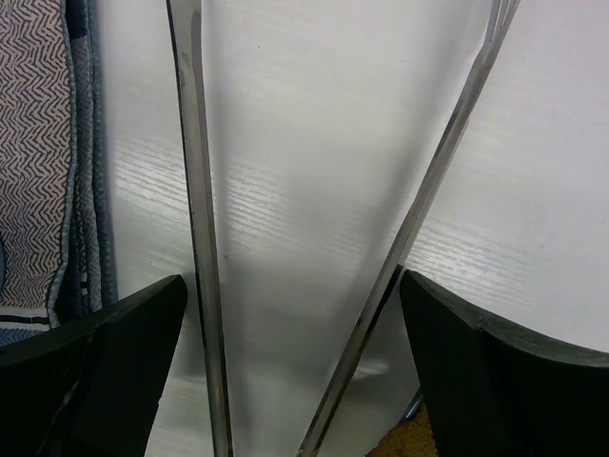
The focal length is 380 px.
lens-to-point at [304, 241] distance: 6.1 inches
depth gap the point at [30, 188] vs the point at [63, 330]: 1.9 inches
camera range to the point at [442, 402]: 4.1 inches
